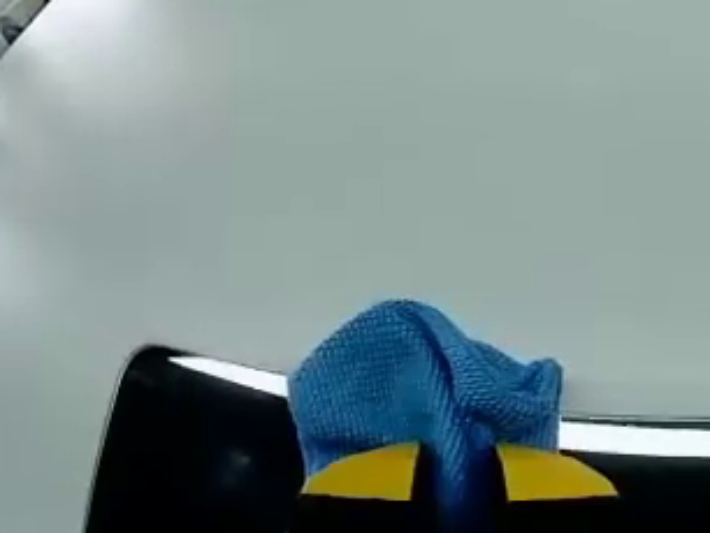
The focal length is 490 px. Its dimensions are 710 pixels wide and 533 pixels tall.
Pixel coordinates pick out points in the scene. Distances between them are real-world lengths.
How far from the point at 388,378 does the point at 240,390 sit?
6.7cm

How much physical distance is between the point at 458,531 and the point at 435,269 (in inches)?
3.62

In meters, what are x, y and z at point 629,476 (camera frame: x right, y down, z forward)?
(0.072, 0.059, 0.109)

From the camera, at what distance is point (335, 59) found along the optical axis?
0.239 meters

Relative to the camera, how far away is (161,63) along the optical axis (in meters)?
0.305

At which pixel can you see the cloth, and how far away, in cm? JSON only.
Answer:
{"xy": [423, 385], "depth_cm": 11.2}

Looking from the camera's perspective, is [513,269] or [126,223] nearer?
[513,269]

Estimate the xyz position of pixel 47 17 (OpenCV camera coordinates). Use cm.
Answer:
(-46.3, -34.1, 53.6)

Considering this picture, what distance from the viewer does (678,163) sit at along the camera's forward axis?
0.150 metres

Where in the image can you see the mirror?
(219, 466)

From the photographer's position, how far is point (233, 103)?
0.249 metres

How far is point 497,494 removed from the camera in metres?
0.085

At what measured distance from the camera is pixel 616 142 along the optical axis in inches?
6.44

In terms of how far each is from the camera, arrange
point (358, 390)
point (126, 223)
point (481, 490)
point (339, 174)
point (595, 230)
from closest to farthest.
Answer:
point (481, 490) < point (358, 390) < point (595, 230) < point (339, 174) < point (126, 223)

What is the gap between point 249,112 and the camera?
239 mm

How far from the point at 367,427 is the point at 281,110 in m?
0.169

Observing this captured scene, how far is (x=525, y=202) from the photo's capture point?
0.164m

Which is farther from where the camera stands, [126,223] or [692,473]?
[126,223]

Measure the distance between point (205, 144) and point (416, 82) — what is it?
0.111m
